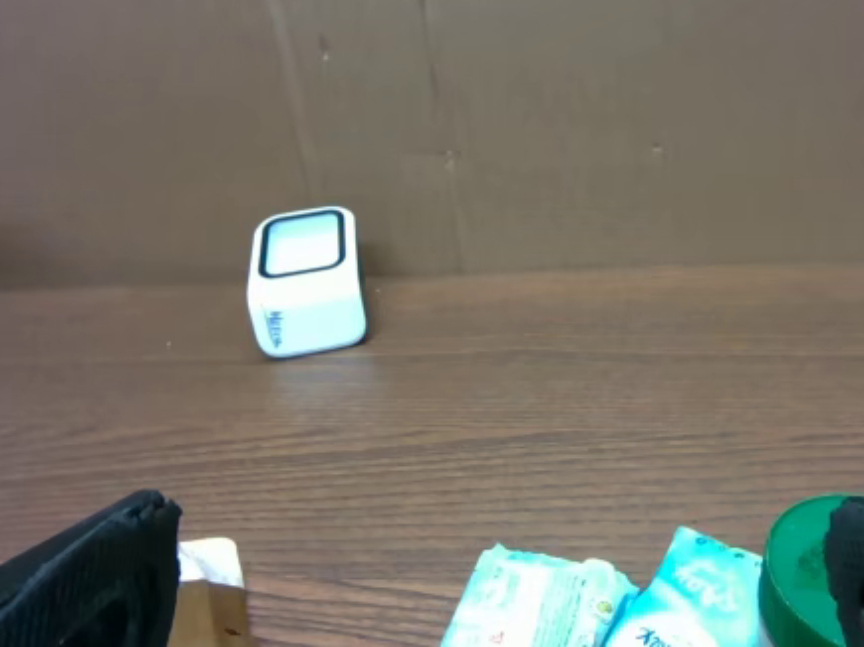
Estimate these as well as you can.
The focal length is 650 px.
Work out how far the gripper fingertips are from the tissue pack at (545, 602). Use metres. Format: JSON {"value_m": 0.196}
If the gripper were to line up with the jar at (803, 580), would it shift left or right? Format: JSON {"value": "right"}
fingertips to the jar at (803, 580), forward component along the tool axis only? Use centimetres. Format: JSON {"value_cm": 6.3}
